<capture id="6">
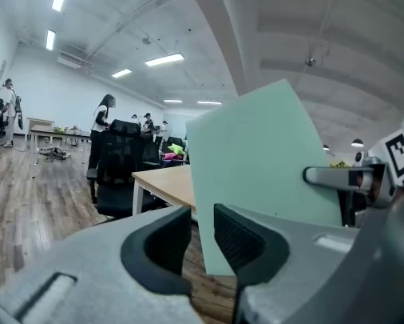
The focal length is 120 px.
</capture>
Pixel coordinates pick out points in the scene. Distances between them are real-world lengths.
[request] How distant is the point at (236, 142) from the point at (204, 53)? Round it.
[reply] The distance is about 3.9 metres.
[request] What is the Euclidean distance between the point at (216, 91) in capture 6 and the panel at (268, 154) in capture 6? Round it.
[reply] 5.8 metres
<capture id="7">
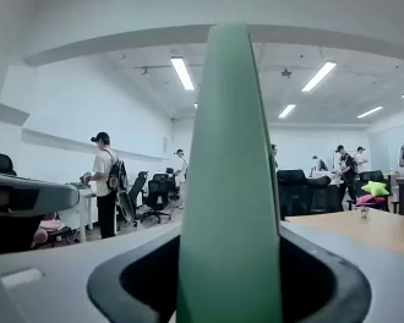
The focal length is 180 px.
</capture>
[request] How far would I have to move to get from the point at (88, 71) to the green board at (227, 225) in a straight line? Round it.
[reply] Best guess: 3.6 metres.
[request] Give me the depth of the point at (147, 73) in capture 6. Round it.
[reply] Roughly 4.0 metres from the viewpoint.
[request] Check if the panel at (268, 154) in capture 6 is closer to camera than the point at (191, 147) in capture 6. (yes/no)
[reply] Yes.
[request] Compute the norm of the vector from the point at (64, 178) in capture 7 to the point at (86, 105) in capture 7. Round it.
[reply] Roughly 1.2 metres.
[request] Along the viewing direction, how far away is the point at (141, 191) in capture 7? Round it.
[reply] Depth: 4.0 metres.
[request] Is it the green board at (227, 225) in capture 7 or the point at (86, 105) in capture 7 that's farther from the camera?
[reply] I think the point at (86, 105) in capture 7.
